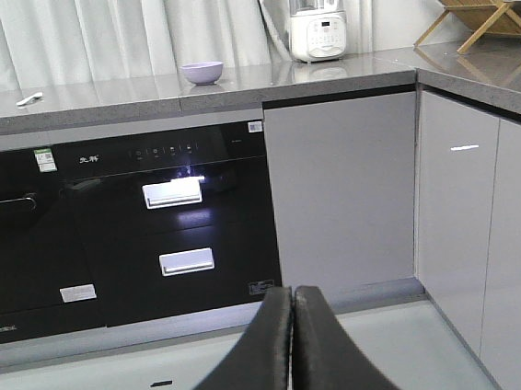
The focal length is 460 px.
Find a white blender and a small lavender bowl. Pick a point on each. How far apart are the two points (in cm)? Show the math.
White blender: pixel (318, 20), depth ≈ 164.1 cm
Small lavender bowl: pixel (201, 74), depth ≈ 138.9 cm
Gap in the image plane ≈ 45.1 cm
Depth gap = 164.1 − 138.9 = 25.2 cm
Distance = √(gap in the image plane² + depth gap²) = √(45.1² + 25.2²) = 51.7 cm
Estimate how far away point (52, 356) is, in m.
1.55
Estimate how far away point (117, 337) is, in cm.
155.5
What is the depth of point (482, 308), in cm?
114.8
